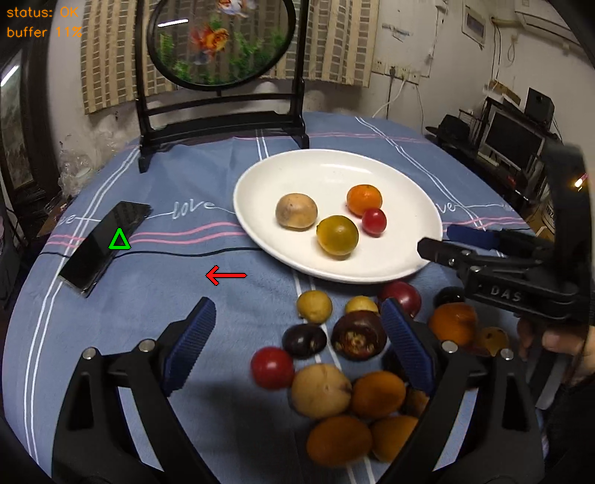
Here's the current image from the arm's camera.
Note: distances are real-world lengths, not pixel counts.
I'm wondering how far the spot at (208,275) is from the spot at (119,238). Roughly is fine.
14cm
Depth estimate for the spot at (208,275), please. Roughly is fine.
20cm
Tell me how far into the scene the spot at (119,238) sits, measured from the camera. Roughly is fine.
22cm
